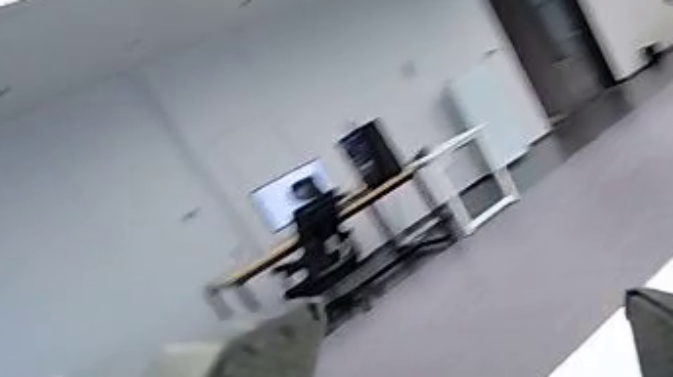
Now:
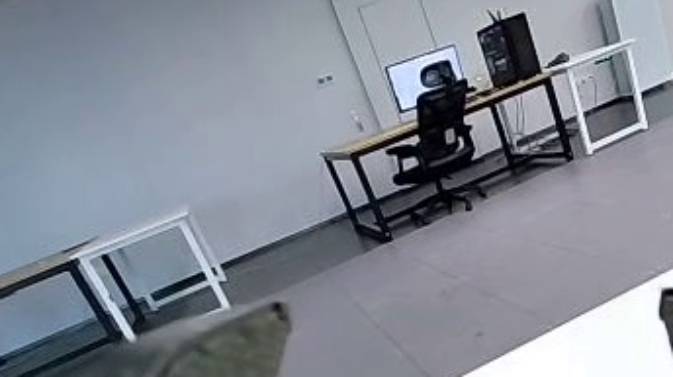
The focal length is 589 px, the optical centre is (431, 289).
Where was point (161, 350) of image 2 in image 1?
on the gripper
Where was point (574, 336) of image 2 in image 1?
out of view
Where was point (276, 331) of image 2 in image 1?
on the gripper
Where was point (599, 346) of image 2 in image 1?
out of view
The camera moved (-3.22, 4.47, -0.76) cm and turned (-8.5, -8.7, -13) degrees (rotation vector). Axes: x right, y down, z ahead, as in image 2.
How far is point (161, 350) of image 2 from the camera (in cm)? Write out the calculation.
Same point in image 1: it moves with the camera, so can't triangulate
Depth by eye ≈ 6.9 cm
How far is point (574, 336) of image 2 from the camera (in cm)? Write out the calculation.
Same point in image 1: out of view, so can't triangulate
Depth by eye ≈ 48.0 cm
